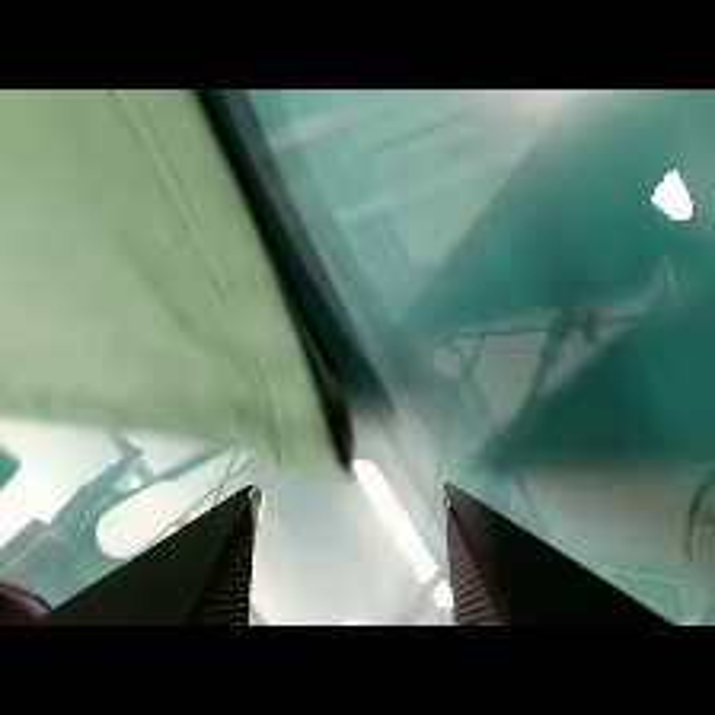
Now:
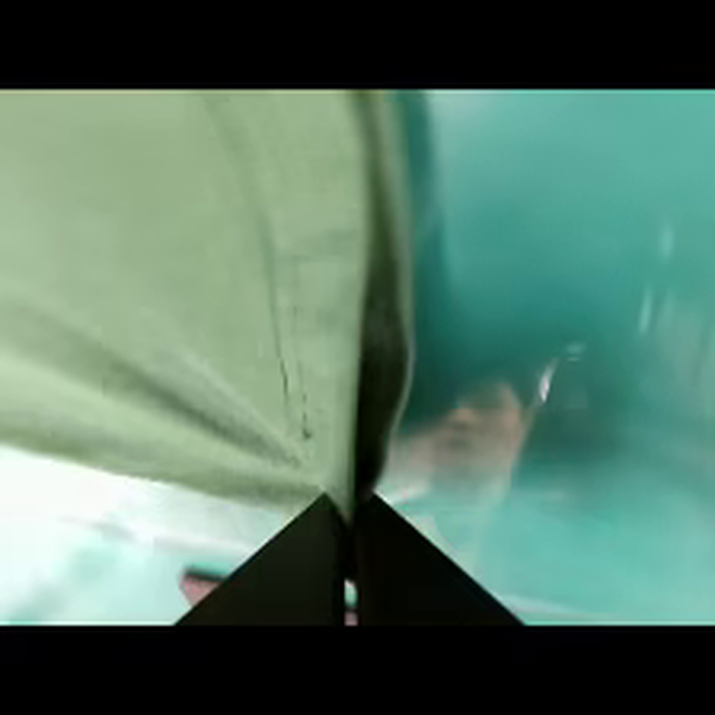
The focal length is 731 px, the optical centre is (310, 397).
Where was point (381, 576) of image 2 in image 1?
on the gripper
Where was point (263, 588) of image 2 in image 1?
on the gripper
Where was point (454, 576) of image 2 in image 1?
on the gripper
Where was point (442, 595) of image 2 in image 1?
on the gripper
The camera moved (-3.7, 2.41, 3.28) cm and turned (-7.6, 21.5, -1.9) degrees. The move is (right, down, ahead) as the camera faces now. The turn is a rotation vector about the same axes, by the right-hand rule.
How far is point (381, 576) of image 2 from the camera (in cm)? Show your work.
In image 1: it moves with the camera, so can't triangulate
Estimated depth ≈ 12.5 cm
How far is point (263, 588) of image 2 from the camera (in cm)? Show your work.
In image 1: it moves with the camera, so can't triangulate
Estimated depth ≈ 11.6 cm
